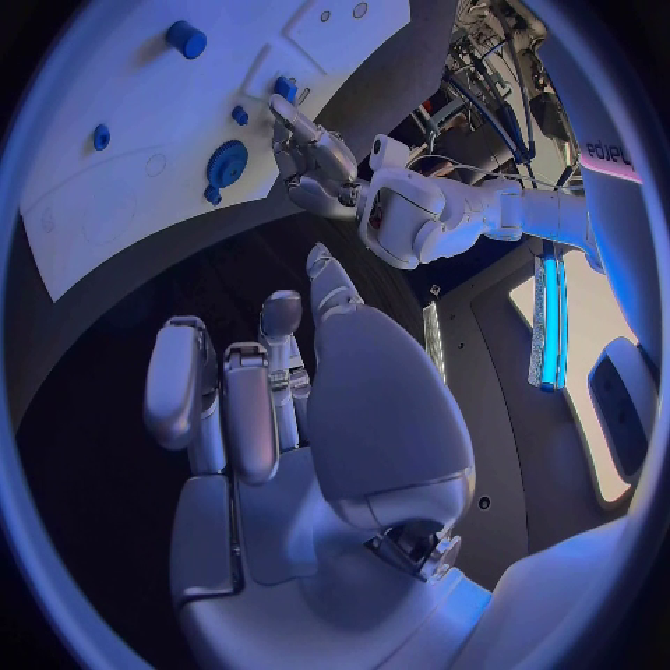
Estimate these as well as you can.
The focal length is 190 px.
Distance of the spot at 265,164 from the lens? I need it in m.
0.26

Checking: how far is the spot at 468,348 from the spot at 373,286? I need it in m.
1.13

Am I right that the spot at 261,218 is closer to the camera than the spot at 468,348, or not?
Yep.

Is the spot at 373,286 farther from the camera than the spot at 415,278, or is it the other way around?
spot at 415,278

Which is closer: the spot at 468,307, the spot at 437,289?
spot at 468,307

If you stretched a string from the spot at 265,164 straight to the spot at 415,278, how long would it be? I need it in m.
2.69

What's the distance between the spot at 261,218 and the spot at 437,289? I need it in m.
2.78

